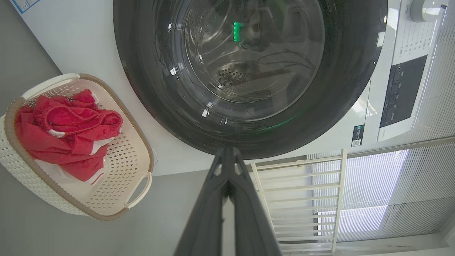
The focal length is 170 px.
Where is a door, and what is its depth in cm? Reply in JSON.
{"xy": [341, 106], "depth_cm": 33.3}
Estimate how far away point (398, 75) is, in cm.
33.9
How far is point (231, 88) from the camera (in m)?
0.414
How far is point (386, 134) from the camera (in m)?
0.418
